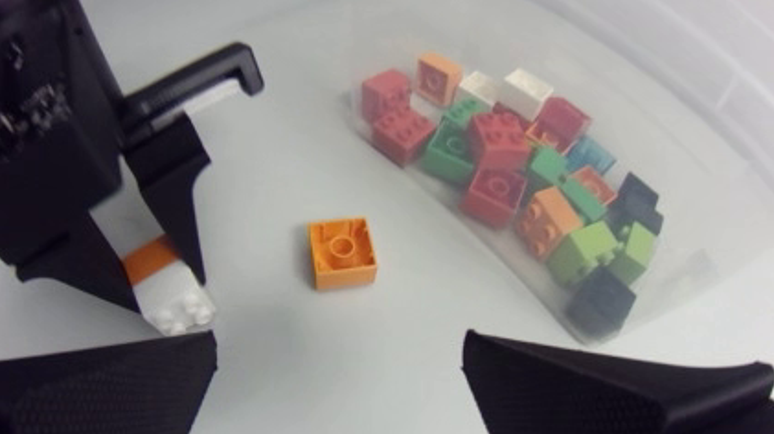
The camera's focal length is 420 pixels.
Query: Which side of the green brick seen at (585, 252) would I tap, left or right as seen in the image, to move it farther from the orange brick seen at (339, 238)?
Result: left
Query: If someone said the orange brick seen at (339, 238) is to the right of the green brick seen at (585, 252) in this photo, would they be wrong?
Result: yes
